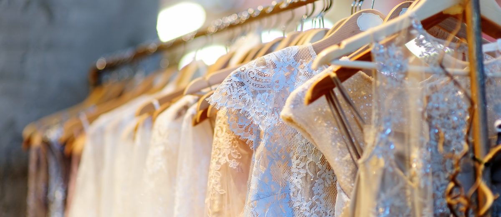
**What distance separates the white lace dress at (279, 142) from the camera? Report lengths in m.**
1.38 m

